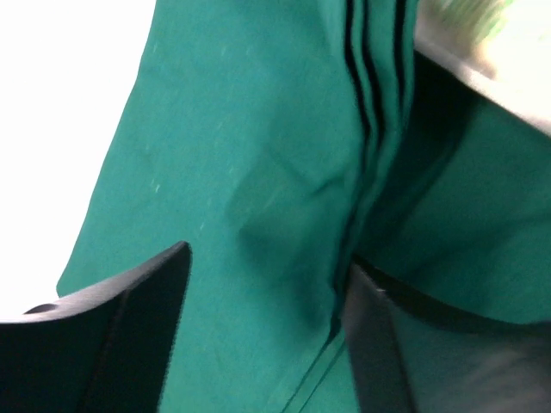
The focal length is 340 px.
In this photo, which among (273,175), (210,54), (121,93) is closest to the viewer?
(273,175)

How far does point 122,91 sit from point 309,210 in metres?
0.168

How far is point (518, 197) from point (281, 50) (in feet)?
0.373

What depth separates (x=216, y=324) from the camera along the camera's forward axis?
193 millimetres

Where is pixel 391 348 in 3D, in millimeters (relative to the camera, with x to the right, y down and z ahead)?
(27, 32, 78)

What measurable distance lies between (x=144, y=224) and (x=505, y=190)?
7.67 inches

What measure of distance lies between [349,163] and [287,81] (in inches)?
2.00

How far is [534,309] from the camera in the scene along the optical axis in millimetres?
115

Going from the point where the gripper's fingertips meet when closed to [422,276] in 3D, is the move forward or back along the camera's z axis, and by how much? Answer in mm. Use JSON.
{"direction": "back", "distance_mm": 19}

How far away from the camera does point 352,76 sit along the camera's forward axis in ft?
0.404

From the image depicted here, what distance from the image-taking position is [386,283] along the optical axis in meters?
0.096

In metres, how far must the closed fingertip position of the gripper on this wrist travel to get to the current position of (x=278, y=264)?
0.019

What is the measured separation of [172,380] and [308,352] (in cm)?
10.9

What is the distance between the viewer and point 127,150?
22.3 cm

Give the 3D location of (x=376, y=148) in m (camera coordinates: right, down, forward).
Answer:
(0.039, -0.023, 0.127)

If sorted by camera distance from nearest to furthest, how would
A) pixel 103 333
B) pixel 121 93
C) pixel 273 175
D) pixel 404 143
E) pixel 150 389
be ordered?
pixel 103 333 → pixel 150 389 → pixel 404 143 → pixel 273 175 → pixel 121 93

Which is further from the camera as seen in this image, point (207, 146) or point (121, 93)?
point (121, 93)

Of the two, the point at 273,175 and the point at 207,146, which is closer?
the point at 273,175

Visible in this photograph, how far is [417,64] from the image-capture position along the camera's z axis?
0.124m

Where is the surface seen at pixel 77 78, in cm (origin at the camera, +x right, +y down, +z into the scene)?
(-15.9, -10.5, 26.9)

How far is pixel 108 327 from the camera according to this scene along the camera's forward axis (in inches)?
3.14

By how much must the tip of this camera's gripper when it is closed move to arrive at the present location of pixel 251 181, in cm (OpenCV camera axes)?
(-0.5, -3.1, 2.0)

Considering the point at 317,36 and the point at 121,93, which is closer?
the point at 317,36

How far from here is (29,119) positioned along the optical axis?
32.1 cm

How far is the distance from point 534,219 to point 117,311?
0.133 metres

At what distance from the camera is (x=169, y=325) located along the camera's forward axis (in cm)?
12.3

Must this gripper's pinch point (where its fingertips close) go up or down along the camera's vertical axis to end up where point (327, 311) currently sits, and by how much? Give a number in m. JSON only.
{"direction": "down", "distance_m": 0.028}
